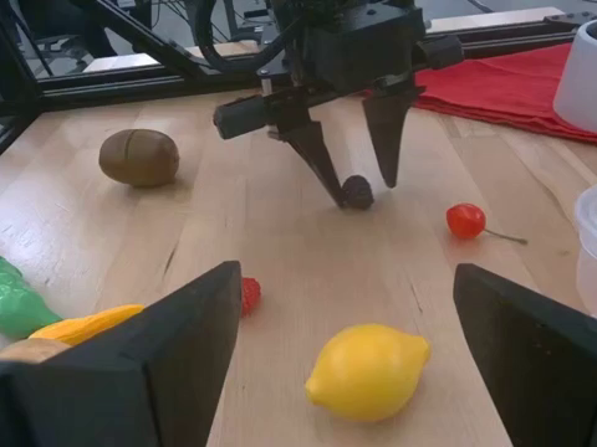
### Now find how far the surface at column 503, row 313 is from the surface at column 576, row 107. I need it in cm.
Somewhere around 36.0 centimeters.

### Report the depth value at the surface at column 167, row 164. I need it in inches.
Roughly 14.0 inches.

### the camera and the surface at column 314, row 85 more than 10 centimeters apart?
yep

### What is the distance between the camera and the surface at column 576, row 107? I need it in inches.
The camera is 13.8 inches from the surface at column 576, row 107.

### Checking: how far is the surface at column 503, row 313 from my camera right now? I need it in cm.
Somewhere near 8.4 centimeters.

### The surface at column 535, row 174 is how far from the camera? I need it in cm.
32.1 centimeters.

